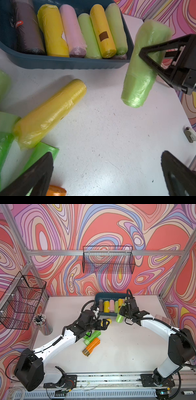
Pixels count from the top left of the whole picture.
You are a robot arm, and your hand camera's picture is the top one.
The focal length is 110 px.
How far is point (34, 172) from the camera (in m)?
0.07
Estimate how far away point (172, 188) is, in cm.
8.0
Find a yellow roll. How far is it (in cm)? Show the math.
Pixel: (52, 114)
Endpoints: (41, 104), (58, 122)
Size in the image = √((58 - 41)² + (122 - 104)²) = 25 px
True size ≈ 4.5 cm
Distance from the camera = focal length · true size / size in the image = 110 · 4.5 / 25 = 19.8 cm
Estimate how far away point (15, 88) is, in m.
0.23
